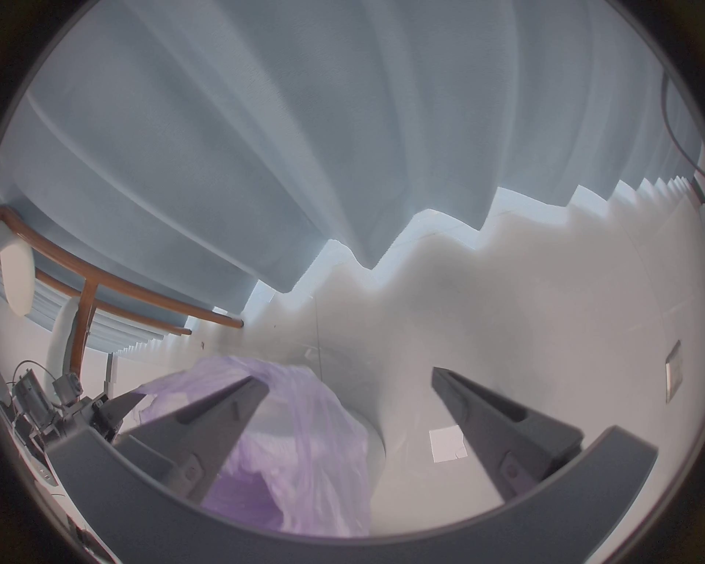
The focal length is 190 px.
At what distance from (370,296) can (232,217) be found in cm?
28.1

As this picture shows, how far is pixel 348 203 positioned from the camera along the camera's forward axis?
0.224 m

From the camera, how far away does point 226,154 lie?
19.6 centimetres

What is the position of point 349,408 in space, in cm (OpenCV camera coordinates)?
(-0.5, 23.4, 31.6)

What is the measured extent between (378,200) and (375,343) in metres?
0.243

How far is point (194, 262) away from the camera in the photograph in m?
0.323

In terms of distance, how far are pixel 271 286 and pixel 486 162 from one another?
16.95 inches

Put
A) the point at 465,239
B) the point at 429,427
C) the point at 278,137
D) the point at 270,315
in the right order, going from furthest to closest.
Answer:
the point at 270,315, the point at 465,239, the point at 429,427, the point at 278,137

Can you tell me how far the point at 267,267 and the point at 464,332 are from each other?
0.367 m

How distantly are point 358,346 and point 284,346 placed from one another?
180 millimetres

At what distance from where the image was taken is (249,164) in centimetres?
22.6

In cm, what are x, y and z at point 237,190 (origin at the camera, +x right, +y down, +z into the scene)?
(-16.7, -13.3, 23.3)

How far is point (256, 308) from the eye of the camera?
1.611 ft

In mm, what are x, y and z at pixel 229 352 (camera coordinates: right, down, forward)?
(-355, 201, 473)

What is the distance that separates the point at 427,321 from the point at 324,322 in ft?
0.684

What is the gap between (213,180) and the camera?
0.202 metres

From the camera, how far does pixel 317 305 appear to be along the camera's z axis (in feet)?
1.371

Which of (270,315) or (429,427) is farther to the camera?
(270,315)

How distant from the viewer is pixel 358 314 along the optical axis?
0.372m

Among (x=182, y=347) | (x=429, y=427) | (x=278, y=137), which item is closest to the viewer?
(x=278, y=137)

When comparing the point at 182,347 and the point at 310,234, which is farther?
the point at 182,347

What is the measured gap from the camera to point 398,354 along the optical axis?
1.033ft
